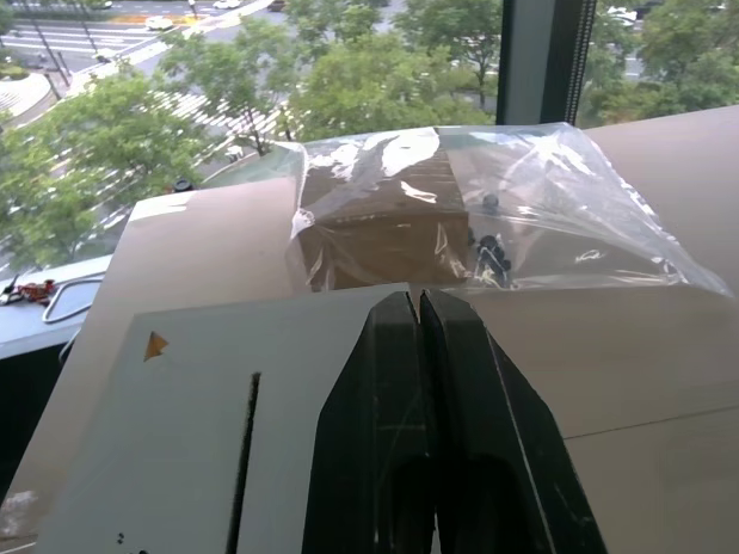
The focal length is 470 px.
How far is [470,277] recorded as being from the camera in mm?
337

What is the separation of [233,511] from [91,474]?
39mm

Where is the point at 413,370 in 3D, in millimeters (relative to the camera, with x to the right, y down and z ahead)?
(6, 13, 68)

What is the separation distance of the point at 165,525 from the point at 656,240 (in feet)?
1.214

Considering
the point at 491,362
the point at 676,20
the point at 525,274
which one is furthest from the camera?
the point at 676,20

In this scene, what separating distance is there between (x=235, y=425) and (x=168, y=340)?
0.131 feet

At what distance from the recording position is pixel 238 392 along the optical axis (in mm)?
123

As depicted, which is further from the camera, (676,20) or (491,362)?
(676,20)

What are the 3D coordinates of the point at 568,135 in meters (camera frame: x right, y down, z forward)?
(0.195, -0.139, 0.460)

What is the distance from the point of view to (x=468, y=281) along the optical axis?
336 millimetres

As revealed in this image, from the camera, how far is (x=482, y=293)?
33.4 centimetres

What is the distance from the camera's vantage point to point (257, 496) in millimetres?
100

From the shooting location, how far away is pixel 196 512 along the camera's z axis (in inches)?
3.88

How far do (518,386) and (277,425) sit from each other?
6.6 centimetres

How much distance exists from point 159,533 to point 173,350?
2.08 inches

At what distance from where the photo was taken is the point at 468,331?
2.98 inches

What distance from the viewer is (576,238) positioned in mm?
346

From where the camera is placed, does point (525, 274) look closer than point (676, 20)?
Yes

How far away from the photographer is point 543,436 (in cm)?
6.1

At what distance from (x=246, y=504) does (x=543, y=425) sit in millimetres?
67

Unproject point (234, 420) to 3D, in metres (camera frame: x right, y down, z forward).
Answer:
(-0.033, 0.036, 0.116)

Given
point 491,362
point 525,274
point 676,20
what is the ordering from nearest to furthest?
point 491,362, point 525,274, point 676,20

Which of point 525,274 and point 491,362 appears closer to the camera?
point 491,362
